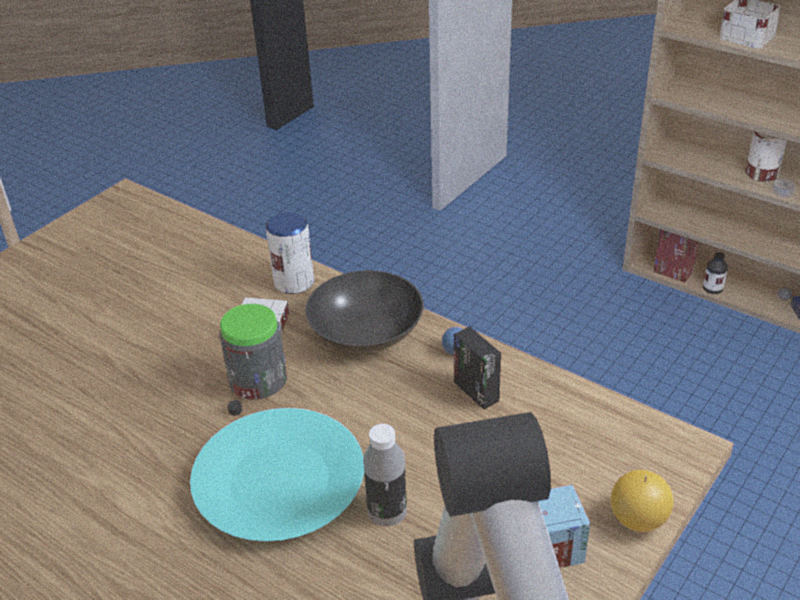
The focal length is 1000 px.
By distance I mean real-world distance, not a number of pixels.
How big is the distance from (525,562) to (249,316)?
753 millimetres

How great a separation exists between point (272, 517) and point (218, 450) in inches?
5.32

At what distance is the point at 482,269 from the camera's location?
10.291 feet

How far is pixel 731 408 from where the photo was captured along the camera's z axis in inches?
103.72

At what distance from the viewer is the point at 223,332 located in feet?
4.557

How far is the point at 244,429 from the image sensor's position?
138.4 cm

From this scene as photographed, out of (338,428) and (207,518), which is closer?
(207,518)

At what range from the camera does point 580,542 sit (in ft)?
3.885

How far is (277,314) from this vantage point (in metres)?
1.559

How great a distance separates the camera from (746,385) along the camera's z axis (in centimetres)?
269.9

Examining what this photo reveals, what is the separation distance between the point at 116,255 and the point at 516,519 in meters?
1.180

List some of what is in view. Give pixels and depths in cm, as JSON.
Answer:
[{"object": "can", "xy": [290, 252], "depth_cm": 158.1}, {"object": "box", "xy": [477, 367], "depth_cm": 138.4}]

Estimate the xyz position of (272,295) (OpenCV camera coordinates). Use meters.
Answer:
(-0.208, -0.007, 1.638)

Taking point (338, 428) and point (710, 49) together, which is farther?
point (710, 49)

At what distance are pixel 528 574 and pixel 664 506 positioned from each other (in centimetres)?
51.5

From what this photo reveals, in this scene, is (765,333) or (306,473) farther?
(765,333)

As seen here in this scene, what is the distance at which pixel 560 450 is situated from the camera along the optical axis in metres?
1.355

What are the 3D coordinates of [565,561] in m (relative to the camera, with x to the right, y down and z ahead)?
(0.198, 0.313, 1.202)
